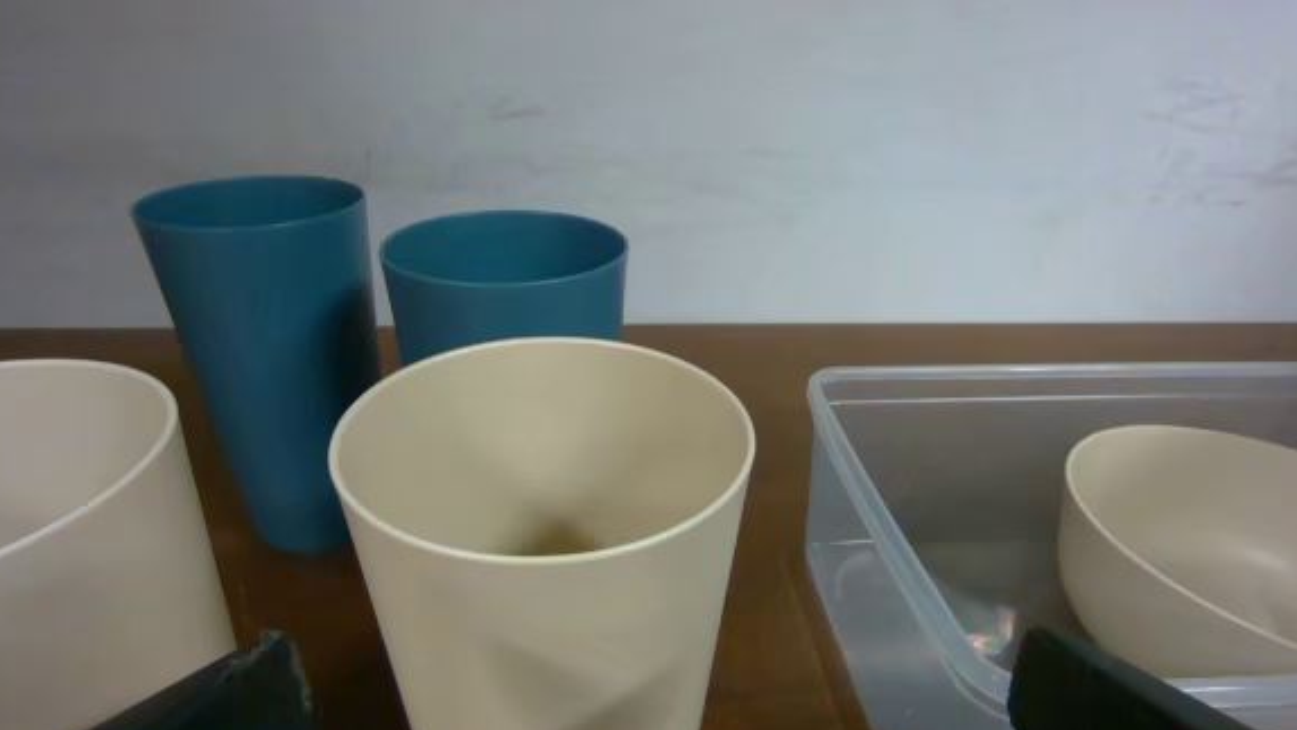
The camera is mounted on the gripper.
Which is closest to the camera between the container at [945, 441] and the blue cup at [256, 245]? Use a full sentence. Between the container at [945, 441] and the blue cup at [256, 245], the one closer to the camera is the blue cup.
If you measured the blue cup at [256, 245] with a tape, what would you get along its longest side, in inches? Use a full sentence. The estimate for the length of the blue cup at [256, 245] is 7.0 inches.
